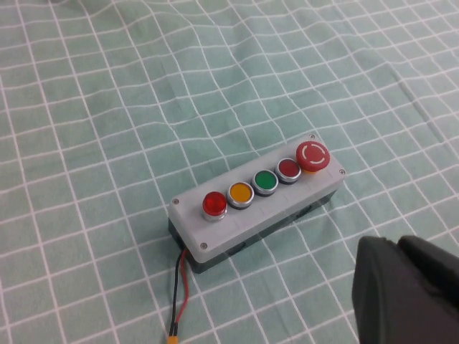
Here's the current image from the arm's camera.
the small round bright-red button switch located at (313, 155) camera distance (inches): 19
the white grid z-depth (inches): 20
